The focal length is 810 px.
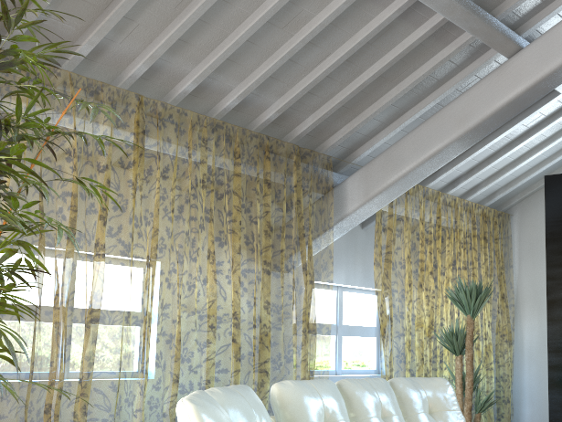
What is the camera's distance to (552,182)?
24.5 ft

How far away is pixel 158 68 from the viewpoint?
5454mm

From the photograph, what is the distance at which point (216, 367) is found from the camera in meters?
10.4

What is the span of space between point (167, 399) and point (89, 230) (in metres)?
2.24

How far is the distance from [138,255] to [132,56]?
488 centimetres

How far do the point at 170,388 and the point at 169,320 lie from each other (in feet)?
2.81

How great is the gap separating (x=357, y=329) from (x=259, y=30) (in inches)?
166

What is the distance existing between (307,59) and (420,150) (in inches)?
52.1

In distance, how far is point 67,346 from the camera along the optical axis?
9.58 m

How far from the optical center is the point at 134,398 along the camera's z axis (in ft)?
28.5

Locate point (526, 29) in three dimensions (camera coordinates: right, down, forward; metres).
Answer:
(1.93, -1.42, 6.30)

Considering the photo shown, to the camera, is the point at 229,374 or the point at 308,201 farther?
the point at 308,201

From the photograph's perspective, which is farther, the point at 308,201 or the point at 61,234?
the point at 308,201

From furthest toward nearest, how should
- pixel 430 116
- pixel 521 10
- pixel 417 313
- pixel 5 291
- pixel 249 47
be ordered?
pixel 417 313 > pixel 430 116 > pixel 521 10 > pixel 249 47 > pixel 5 291

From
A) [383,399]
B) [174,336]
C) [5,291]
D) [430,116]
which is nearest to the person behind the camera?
[5,291]

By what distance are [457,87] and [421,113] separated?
39 cm

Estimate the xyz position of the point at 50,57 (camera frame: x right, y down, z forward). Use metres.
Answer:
(-0.94, -0.63, 3.39)

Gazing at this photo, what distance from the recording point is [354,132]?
6842 mm

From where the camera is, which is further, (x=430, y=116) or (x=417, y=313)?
(x=417, y=313)

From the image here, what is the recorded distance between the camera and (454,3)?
538cm

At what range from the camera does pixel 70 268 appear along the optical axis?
15.3m

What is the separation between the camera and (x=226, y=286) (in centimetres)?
1059

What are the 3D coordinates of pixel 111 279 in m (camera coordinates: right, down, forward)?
(-2.05, 0.83, 9.96)
